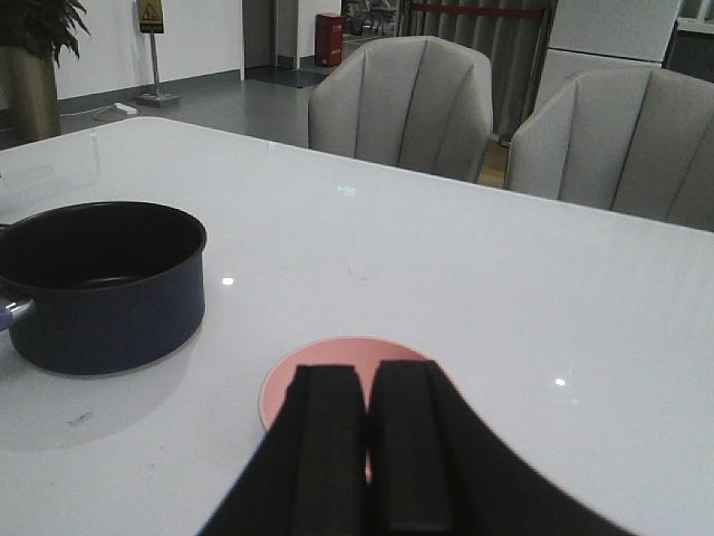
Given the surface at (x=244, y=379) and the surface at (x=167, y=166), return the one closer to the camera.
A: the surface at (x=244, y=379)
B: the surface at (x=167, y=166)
A
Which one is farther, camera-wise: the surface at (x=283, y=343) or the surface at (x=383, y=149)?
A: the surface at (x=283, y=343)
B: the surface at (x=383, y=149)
B
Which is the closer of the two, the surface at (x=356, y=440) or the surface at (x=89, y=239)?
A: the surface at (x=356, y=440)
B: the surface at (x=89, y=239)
A
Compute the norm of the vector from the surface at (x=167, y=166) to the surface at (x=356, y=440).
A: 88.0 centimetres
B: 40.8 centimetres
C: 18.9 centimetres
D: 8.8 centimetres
A
